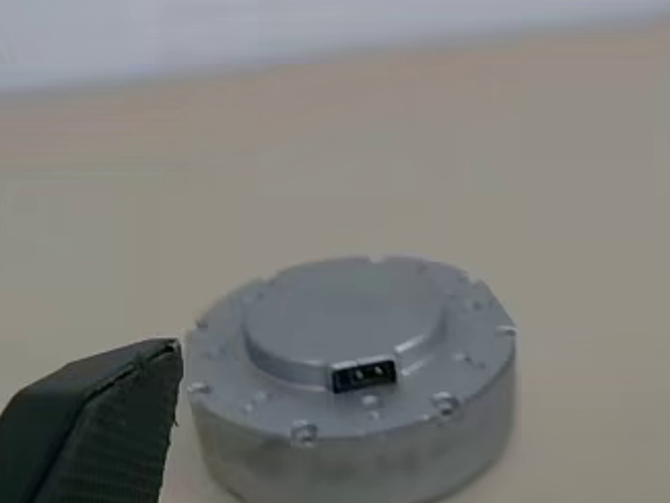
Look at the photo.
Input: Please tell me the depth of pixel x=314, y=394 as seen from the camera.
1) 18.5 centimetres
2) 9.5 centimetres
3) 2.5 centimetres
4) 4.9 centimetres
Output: 1
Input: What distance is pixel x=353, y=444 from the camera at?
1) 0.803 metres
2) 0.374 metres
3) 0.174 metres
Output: 3
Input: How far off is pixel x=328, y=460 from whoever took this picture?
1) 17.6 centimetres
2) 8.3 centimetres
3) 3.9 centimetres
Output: 1
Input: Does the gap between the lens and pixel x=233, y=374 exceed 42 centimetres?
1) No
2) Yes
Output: 1
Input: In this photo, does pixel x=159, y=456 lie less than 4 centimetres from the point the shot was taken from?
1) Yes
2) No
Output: 2
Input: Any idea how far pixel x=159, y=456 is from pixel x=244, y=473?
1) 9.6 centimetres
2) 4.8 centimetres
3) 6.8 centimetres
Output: 1
